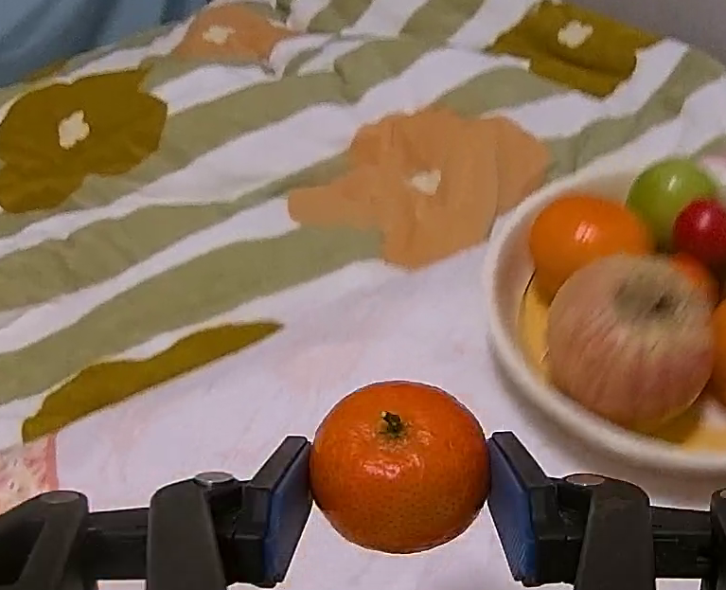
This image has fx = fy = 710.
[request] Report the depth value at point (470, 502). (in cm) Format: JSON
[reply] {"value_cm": 13.8}
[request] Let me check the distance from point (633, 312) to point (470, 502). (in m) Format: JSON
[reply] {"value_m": 0.144}
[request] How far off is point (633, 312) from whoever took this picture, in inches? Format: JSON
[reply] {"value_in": 9.9}
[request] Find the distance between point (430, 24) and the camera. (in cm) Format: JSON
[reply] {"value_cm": 102.7}
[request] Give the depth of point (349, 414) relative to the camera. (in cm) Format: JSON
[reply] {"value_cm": 14.3}
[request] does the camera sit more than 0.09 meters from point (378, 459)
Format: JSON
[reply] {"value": true}
